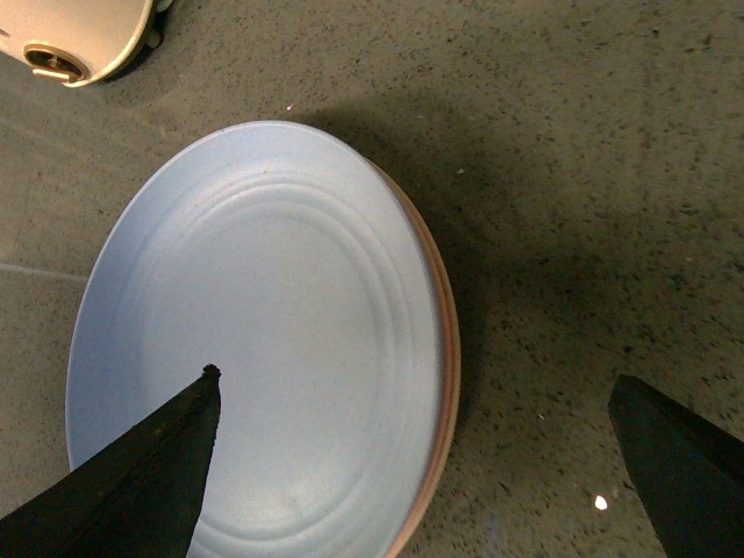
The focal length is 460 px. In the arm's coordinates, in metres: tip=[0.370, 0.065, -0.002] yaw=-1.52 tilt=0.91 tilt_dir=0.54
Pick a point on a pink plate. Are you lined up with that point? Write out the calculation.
Pink plate: pixel (448, 350)
Spot straight below the gripper: (518, 395)
Error right in the image ≈ -0.016 m
Error up in the image ≈ 0.015 m
Image right, in the arm's axes = (cos(yaw), sin(yaw)) = (cos(-1.52), sin(-1.52)) = (0.051, -0.999)
Image up, in the arm's axes = (-sin(yaw), cos(yaw)) = (0.999, 0.051)
Move = error right * image right + error up * image up = -0.016 * (0.051, -0.999) + 0.015 * (0.999, 0.051) = (0.014, 0.017) m
Goal = tip + move = (0.370, 0.065) + (0.014, 0.017) = (0.384, 0.082) m
Length of the move = sqrt(0.014^2 + 0.017^2) = 0.022 m
Lined up (within 0.02 m)? 0.022 >= 0.02, so no
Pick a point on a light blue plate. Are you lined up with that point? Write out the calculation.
Light blue plate: pixel (262, 362)
Spot straight below the gripper: (518, 395)
Error right in the image ≈ -0.115 m
Error up in the image ≈ 0.014 m
Image right, in the arm's axes = (cos(yaw), sin(yaw)) = (cos(-1.52), sin(-1.52)) = (0.051, -0.999)
Image up, in the arm's axes = (-sin(yaw), cos(yaw)) = (0.999, 0.051)
Move = error right * image right + error up * image up = -0.115 * (0.051, -0.999) + 0.014 * (0.999, 0.051) = (0.008, 0.116) m
Goal = tip + move = (0.370, 0.065) + (0.008, 0.116) = (0.378, 0.181) m
Length of the move = sqrt(0.008^2 + 0.116^2) = 0.116 m
Lined up (within 0.02 m)? 0.116 >= 0.02, so no
